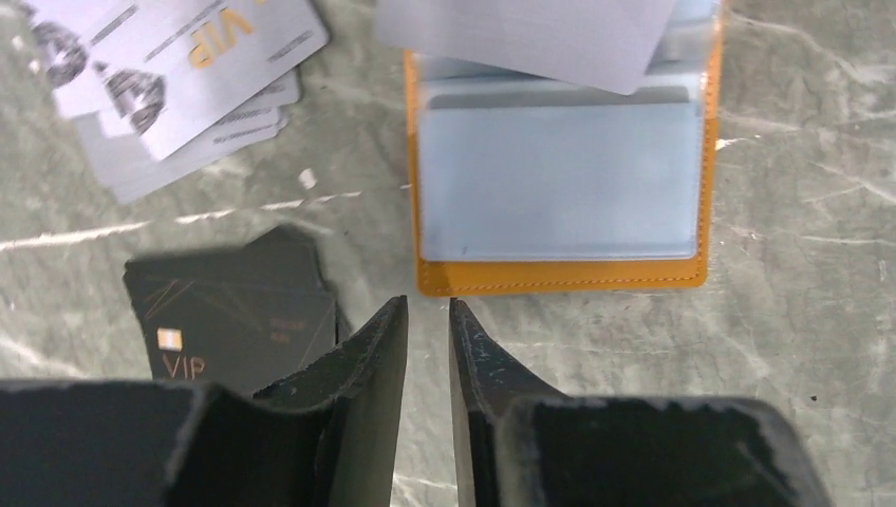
- need to line the fingers up with the open card holder near column 560, row 277, which way, left or right? Tell me briefly.
- Right, I think.
- What advance is still needed to bring the fingertips level with the open card holder near column 560, row 277? Roughly is fine. Tell me briefly.
- Approximately 2cm.
